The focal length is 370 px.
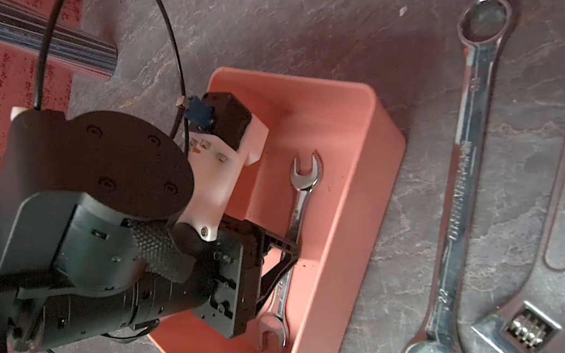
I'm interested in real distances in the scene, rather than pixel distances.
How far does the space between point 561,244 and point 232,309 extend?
20.0cm

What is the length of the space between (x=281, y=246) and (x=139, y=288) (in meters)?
0.13

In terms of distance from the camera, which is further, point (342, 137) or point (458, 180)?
point (342, 137)

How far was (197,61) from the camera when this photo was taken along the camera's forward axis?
477mm

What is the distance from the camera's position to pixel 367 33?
334 millimetres

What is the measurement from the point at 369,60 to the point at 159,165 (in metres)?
0.23

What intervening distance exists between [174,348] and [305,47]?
28.9 cm

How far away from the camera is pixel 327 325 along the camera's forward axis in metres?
0.27

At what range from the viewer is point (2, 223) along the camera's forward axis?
0.14 m

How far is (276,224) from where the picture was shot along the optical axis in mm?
355

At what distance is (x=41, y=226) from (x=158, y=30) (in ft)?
1.57

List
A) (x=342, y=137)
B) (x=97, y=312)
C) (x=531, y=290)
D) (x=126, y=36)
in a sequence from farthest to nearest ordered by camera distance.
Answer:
(x=126, y=36), (x=342, y=137), (x=531, y=290), (x=97, y=312)

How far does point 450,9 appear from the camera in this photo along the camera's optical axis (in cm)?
29.5

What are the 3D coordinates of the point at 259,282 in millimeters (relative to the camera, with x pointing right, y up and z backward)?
(-17, -67, -246)

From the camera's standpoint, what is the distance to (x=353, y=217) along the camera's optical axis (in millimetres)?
250

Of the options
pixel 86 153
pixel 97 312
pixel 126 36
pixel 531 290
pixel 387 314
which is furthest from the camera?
pixel 126 36

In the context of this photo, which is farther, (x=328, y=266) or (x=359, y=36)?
(x=359, y=36)

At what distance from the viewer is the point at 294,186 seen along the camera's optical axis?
0.35 m

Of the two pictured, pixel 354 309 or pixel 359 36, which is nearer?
pixel 354 309

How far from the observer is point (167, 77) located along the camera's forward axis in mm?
513

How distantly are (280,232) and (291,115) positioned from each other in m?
0.10

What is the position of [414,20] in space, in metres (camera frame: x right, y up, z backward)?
(0.103, 0.114, -0.310)

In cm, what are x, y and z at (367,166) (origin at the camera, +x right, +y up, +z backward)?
(5.4, 0.5, -24.4)
